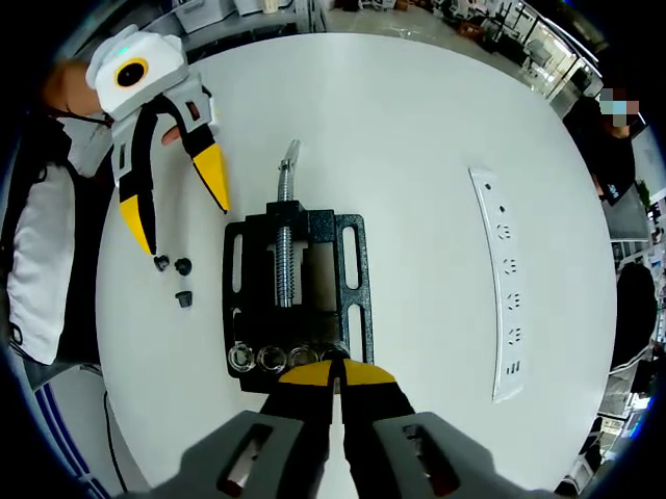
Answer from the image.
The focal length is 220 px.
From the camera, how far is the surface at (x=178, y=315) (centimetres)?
Approx. 18.8 cm
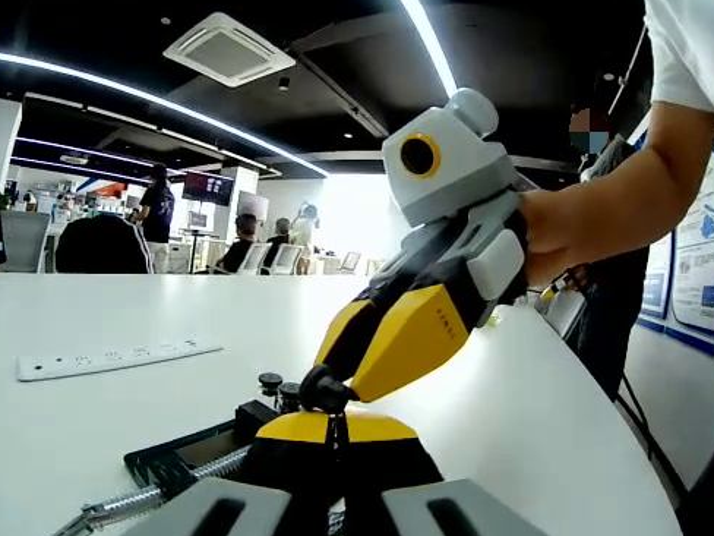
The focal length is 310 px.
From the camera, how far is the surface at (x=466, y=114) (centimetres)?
Approx. 17.0 cm
